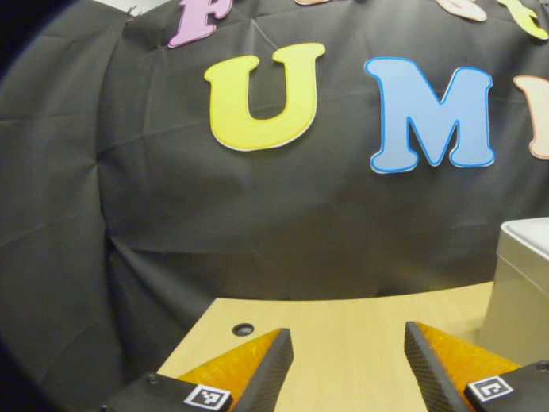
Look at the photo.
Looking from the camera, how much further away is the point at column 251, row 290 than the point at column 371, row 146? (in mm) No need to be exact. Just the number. 144
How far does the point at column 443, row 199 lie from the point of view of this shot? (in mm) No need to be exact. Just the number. 507
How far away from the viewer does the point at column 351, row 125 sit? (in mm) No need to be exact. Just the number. 543
